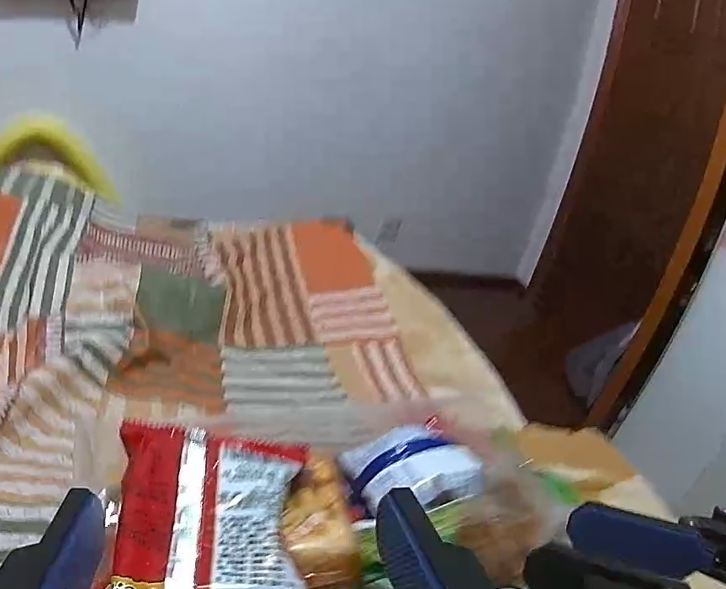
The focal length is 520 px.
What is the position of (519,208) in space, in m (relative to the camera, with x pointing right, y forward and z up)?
(0.736, 2.317, 0.406)

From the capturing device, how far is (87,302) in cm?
48.9

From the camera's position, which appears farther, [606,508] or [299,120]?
[299,120]

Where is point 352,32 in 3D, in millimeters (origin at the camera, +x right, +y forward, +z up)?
(9, 1542, 857)

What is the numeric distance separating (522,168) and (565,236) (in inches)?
14.31

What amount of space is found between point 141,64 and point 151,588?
4.820 ft

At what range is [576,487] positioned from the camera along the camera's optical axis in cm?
38.2

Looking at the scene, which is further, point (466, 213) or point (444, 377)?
point (466, 213)

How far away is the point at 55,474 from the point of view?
28.6 cm

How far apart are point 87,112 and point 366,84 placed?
89.6cm

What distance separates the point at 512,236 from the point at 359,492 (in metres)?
2.275

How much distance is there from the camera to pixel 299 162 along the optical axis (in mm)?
1695

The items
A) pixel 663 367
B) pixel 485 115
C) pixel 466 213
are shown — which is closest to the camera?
pixel 663 367

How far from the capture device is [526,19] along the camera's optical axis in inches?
71.61

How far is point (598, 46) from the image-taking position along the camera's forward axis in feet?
6.569

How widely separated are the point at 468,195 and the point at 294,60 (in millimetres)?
949

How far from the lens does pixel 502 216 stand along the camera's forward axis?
7.527ft

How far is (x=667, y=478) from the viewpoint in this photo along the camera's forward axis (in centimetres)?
117.2

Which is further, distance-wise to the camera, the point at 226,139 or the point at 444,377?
the point at 226,139

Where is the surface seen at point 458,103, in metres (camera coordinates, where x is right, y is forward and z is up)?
(0.392, 1.875, 0.729)

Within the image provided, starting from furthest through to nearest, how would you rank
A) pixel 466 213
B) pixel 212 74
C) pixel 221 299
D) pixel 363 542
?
pixel 466 213 → pixel 212 74 → pixel 221 299 → pixel 363 542

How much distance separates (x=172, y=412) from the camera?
0.434 m

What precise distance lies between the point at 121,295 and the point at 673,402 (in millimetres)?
1345
